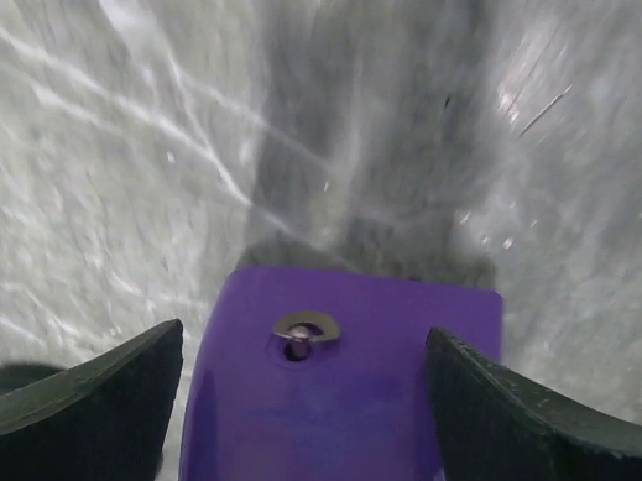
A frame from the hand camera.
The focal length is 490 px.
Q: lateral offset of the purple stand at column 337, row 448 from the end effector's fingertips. Roughly 1.1 cm right.
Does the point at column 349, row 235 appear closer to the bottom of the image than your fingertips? No.
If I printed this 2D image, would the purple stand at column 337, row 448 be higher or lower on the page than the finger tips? The purple stand at column 337, row 448 is lower in the 2D image.
